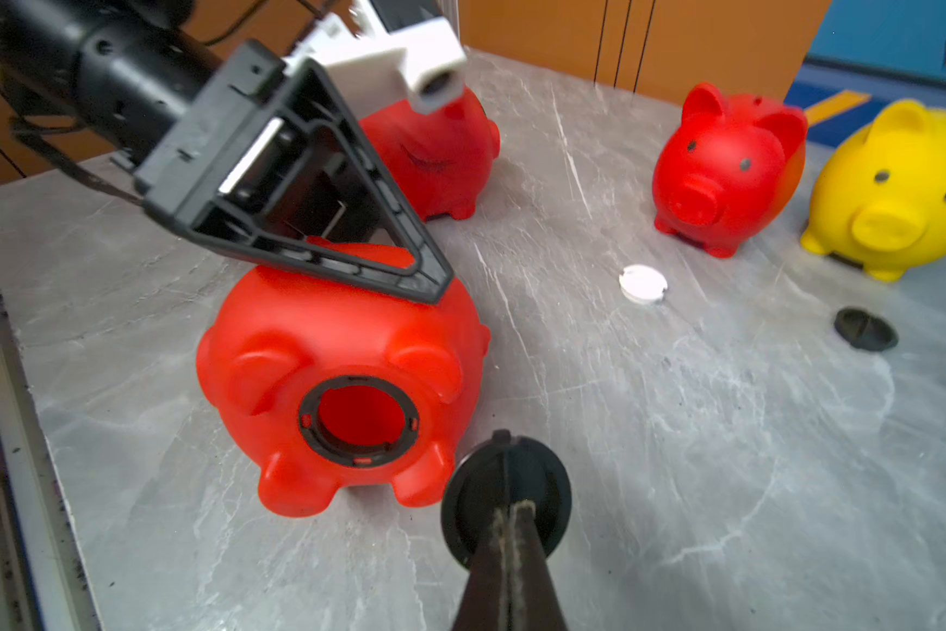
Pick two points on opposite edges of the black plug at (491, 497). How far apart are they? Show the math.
Real span ≈ 3.6 cm
Opposite edges: (441, 506), (570, 485)
Apparent span = sqrt((570 - 441)^2 + (506 - 485)^2) = 131 px
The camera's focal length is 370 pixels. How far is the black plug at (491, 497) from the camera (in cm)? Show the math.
Distance = focal length * real span / apparent span = 370 * 3.6 / 131 = 10.2 cm
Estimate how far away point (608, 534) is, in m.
0.177
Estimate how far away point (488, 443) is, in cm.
10.1
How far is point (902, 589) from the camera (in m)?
0.163
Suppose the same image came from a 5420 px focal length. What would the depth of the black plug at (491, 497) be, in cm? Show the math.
Distance = focal length * real span / apparent span = 5420 * 3.6 / 131 = 148.9 cm
